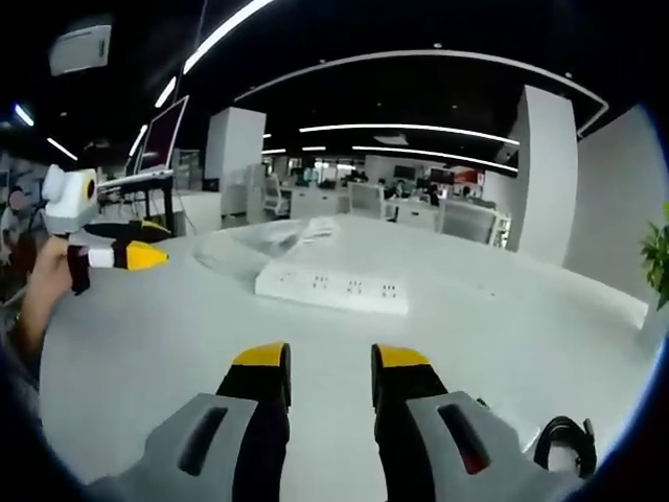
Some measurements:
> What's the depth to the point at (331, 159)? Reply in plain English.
506.6 centimetres, roughly.
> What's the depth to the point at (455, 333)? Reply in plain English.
23.3 centimetres, roughly.
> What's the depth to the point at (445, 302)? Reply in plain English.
30.8 centimetres, roughly.
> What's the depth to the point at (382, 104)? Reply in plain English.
344.9 centimetres, roughly.
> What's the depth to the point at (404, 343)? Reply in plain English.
21.8 centimetres, roughly.
